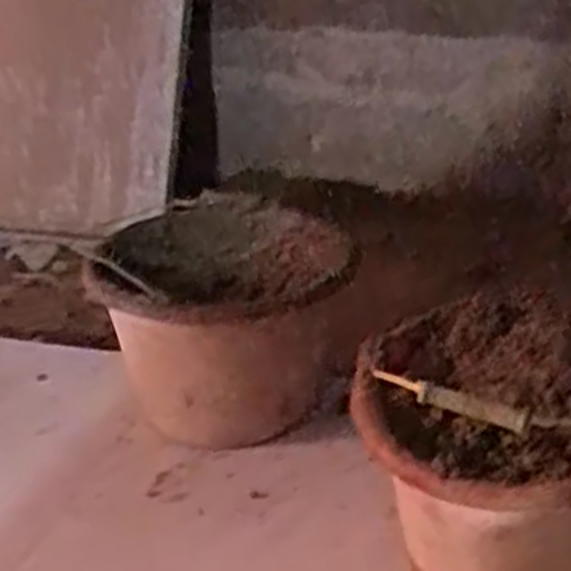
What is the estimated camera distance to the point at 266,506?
985 mm

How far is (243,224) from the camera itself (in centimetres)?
119.0

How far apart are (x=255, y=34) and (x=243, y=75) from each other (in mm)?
81

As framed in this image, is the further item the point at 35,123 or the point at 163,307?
the point at 35,123

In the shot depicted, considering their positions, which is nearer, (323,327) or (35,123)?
(323,327)

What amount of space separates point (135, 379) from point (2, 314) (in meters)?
0.514

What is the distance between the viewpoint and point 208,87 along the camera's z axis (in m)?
1.511

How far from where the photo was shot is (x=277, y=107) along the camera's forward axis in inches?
63.66

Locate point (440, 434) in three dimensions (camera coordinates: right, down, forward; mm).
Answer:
(119, 114, 765)

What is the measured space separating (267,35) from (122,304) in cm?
64.5

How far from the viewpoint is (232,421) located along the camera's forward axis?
3.504ft

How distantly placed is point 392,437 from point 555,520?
15.4 cm

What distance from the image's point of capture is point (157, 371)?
1.055 metres

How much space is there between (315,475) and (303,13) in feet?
2.473

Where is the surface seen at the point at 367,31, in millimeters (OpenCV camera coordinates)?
(122, -377, 1503)

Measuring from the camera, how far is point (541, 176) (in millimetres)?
1546

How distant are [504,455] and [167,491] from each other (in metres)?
0.381

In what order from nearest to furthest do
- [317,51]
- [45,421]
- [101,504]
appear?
1. [101,504]
2. [45,421]
3. [317,51]

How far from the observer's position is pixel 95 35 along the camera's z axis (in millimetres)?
1502

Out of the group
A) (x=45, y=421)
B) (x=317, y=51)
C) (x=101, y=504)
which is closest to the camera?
(x=101, y=504)

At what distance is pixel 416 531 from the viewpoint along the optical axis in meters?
0.837

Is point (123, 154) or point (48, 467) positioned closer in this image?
point (48, 467)

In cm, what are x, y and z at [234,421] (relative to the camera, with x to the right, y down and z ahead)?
(-5.1, 14.2, 107.3)
